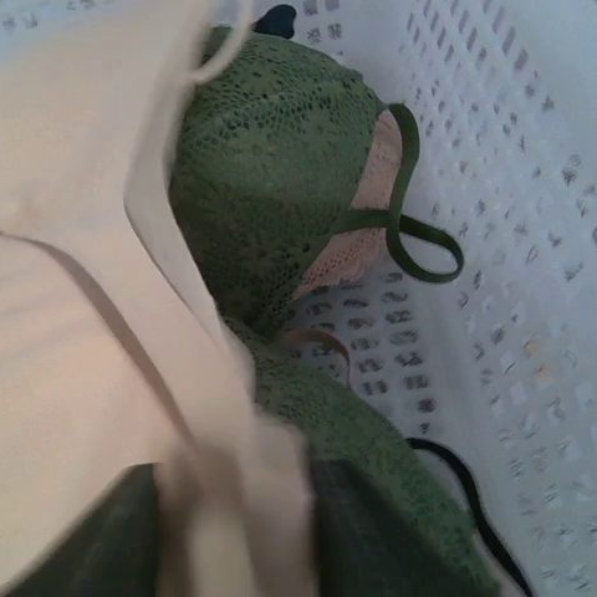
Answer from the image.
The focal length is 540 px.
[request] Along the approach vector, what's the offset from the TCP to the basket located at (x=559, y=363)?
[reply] 5.6 cm.
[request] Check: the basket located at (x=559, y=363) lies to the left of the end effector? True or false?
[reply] False.
